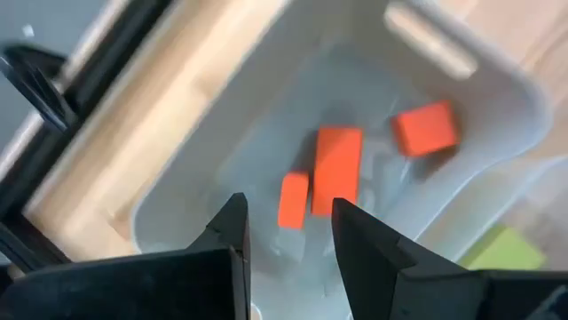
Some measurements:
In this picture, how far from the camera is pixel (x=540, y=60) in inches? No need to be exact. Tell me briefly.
8 inches from the camera.

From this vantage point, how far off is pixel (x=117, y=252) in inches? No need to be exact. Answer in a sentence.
The depth is 10 inches.

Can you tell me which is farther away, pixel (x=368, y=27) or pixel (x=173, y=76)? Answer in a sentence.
I think pixel (x=173, y=76).

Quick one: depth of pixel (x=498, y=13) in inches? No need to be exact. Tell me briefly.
8 inches, roughly.

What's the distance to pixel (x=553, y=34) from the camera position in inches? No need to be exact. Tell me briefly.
Around 8 inches.

